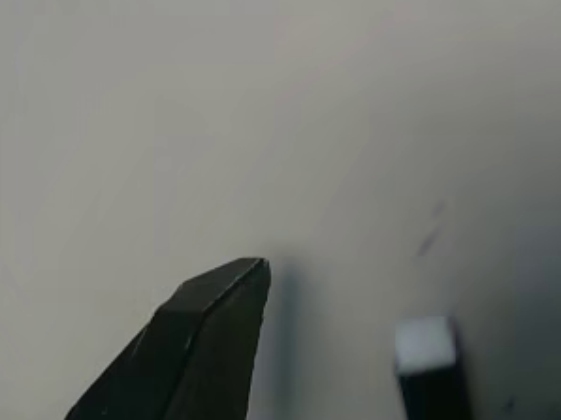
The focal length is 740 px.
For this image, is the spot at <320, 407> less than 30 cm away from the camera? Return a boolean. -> true
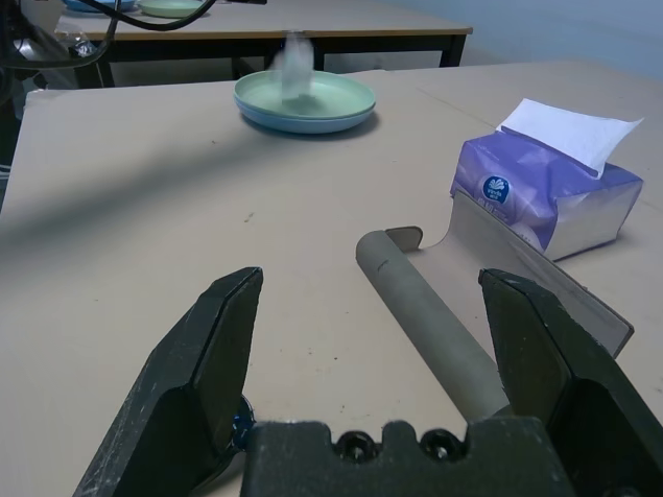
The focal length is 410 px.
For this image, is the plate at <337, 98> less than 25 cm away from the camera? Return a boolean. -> false
